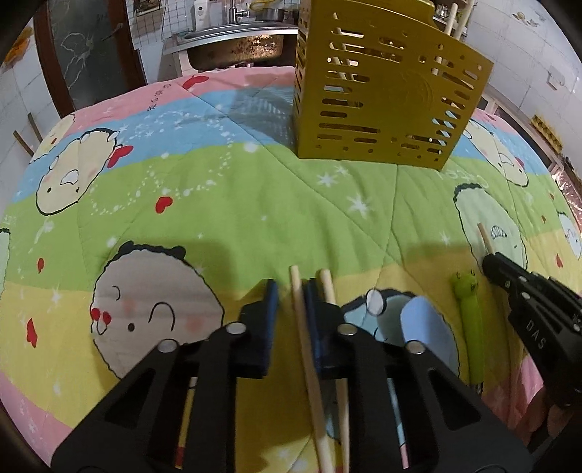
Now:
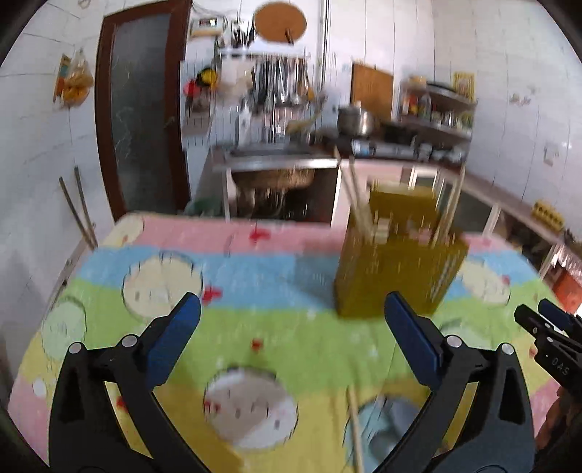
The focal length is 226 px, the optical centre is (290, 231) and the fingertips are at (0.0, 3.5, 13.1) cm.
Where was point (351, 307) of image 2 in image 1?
[314, 142]
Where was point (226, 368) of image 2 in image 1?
[118, 252]
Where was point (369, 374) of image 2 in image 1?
[351, 242]
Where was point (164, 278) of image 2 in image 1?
[78, 159]
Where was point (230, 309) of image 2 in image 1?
[136, 164]
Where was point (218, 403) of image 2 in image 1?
[108, 311]
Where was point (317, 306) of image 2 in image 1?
[262, 138]
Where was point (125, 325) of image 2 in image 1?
[34, 229]
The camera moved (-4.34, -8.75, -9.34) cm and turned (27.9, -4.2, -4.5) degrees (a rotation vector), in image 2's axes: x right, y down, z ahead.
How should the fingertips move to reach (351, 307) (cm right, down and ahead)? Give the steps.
Match in image 1: (314, 142)
Lens distortion: too large to triangulate
Depth by eye ≈ 26.2 cm
Right of the camera ≈ 7.6 cm
Down from the camera ≈ 9.5 cm
From the fingertips = (right, down, depth) − fingertips = (7.6, 9.5, 26.2) − (0.0, 3.5, 13.1) = (7.6, 6.0, 13.1) cm
Between the fingers? no
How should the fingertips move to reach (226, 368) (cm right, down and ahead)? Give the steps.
Match in image 1: (118, 252)
Lens distortion: too large to triangulate
Depth by eye ≈ 20.6 cm
Right of the camera ≈ -7.0 cm
Down from the camera ≈ 14.9 cm
From the fingertips = (right, down, depth) − fingertips = (-7.0, 14.9, 20.6) − (0.0, 3.5, 13.1) = (-7.0, 11.4, 7.5) cm
Between the fingers? no
